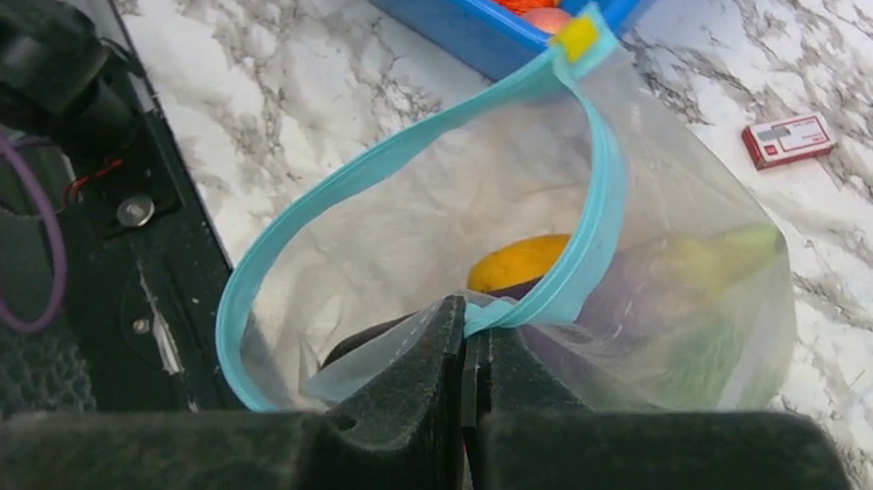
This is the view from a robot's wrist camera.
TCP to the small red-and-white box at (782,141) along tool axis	0.30 m
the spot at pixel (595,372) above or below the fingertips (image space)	below
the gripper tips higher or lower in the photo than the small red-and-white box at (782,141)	lower
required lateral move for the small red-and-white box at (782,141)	right
